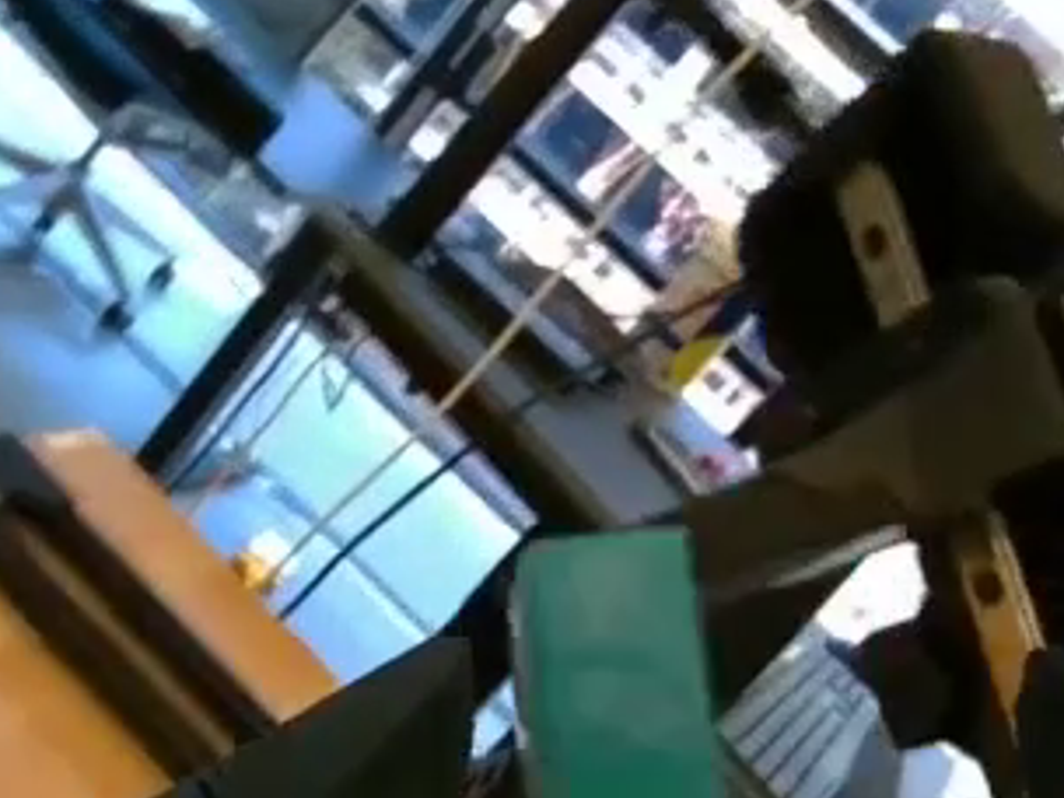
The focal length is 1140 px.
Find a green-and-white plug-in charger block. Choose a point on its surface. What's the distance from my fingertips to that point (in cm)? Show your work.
Where the fingertips would meet: at (742, 693), depth ≈ 11.0 cm
Green-and-white plug-in charger block: at (614, 677), depth ≈ 10.8 cm
Ahead = object depth − fingertip depth = 10.8 − 11.0 = -0.2 cm
Right of the fingertips ≈ -1.2 cm
Down from the fingertips ≈ -0.2 cm
Distance = √(ahead² + right² + down²) = √((-0.2)² + (-1.2)² + (-0.2)²) = 1.2 cm
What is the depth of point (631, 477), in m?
1.05
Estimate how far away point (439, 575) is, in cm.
273.2
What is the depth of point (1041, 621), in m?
0.17
